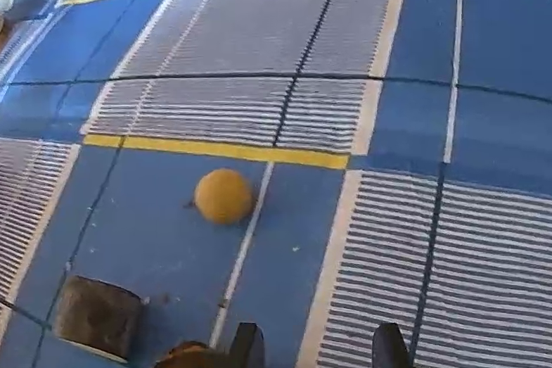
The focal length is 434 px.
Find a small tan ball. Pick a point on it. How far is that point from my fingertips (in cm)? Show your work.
Where the fingertips would meet: pixel (321, 339), depth ≈ 12.9 cm
Small tan ball: pixel (224, 196), depth ≈ 17.7 cm
Ahead = object depth - fingertip depth = 17.7 - 12.9 = 4.8 cm
Right of the fingertips ≈ -4.0 cm
Down from the fingertips ≈ -4.6 cm
Total distance = sqrt(ahead^2 + right^2 + down^2) = sqrt(4.8^2 + (-4.0)^2 + (-4.6)^2) = 7.8 cm
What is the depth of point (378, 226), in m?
0.171
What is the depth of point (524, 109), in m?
0.178
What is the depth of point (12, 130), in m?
0.263
